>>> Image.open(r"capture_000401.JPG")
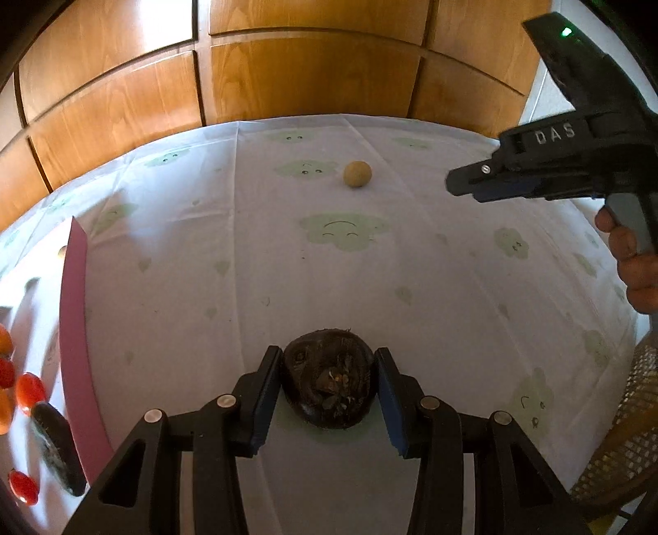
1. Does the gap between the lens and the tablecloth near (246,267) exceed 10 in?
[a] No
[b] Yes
[a] No
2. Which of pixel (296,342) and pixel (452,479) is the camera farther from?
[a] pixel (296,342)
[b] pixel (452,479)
[a] pixel (296,342)
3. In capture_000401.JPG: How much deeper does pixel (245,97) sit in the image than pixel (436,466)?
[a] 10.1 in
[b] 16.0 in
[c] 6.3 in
[a] 10.1 in
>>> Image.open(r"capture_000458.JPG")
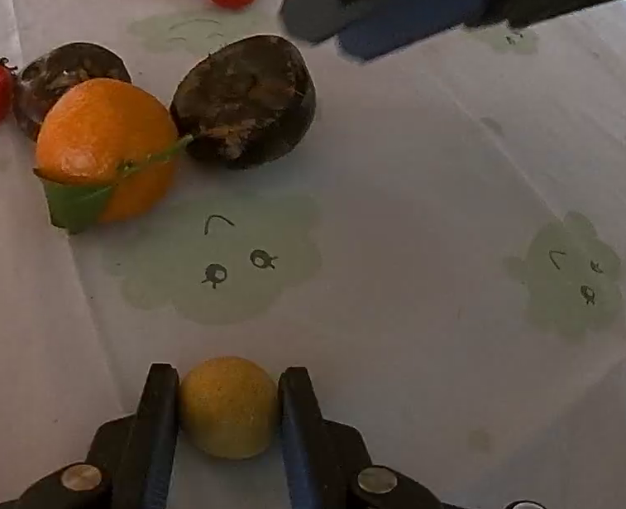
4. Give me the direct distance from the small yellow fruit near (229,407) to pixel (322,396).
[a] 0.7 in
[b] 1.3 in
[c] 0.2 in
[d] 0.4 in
[b] 1.3 in
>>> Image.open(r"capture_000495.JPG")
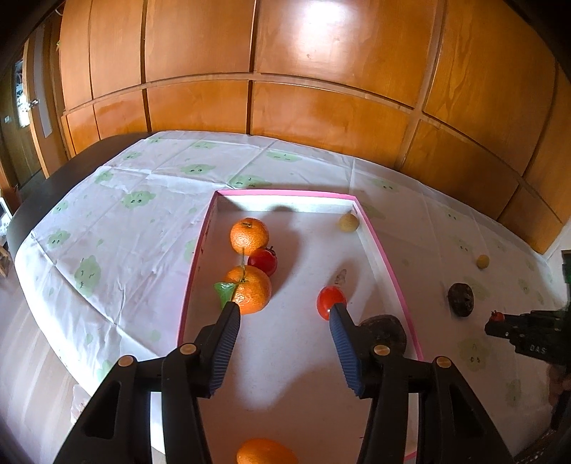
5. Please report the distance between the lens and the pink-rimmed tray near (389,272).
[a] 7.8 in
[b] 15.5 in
[a] 7.8 in
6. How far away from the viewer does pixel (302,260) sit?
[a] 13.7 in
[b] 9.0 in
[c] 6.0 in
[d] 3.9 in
[b] 9.0 in
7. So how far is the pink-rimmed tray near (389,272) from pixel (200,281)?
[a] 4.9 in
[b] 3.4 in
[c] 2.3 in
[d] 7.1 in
[d] 7.1 in
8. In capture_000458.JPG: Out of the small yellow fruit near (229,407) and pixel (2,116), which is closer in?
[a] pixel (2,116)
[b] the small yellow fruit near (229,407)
[b] the small yellow fruit near (229,407)
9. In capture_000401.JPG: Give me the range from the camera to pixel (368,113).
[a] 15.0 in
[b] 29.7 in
[a] 15.0 in
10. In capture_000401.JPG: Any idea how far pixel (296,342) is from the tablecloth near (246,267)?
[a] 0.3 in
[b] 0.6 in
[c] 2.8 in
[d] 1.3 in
[c] 2.8 in
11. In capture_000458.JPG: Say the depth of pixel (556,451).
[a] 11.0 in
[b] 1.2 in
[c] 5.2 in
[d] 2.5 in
[c] 5.2 in
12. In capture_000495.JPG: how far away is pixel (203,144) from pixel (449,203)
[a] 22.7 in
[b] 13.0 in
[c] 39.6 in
[a] 22.7 in
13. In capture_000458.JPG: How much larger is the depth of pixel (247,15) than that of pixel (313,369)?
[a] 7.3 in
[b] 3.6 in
[b] 3.6 in
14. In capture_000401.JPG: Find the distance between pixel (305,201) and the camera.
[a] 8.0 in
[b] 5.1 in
[a] 8.0 in
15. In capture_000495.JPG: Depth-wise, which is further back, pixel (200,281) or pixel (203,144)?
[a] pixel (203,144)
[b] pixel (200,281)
[a] pixel (203,144)
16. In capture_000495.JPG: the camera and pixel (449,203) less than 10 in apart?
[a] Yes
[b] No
[b] No
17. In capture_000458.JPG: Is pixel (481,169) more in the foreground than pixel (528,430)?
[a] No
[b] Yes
[a] No
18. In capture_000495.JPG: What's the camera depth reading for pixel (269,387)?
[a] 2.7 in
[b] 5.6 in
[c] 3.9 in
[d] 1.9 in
[b] 5.6 in
